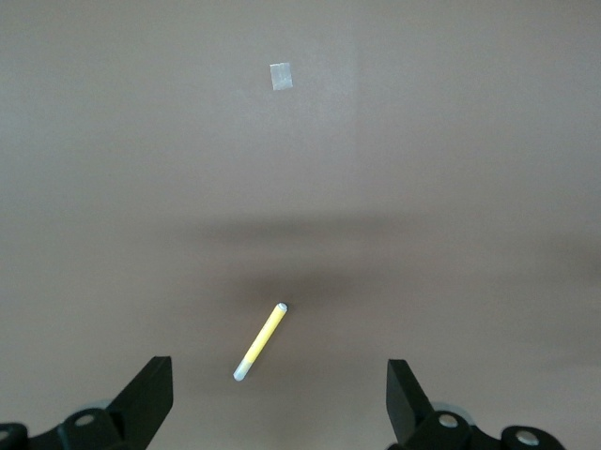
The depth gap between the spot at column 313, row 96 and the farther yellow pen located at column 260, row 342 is 70 mm.
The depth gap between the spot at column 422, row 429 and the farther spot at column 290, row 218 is 372 mm.
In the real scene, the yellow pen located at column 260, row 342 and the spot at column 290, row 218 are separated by 180 mm, point to point.
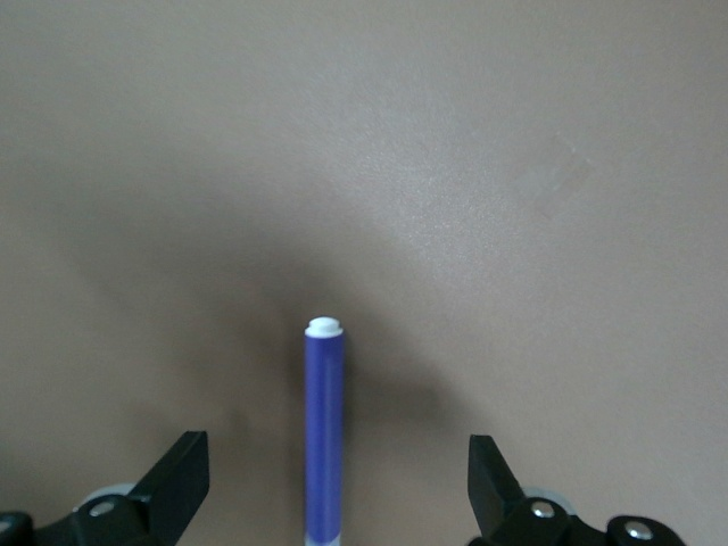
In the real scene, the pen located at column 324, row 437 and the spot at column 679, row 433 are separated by 150 mm, point to point.
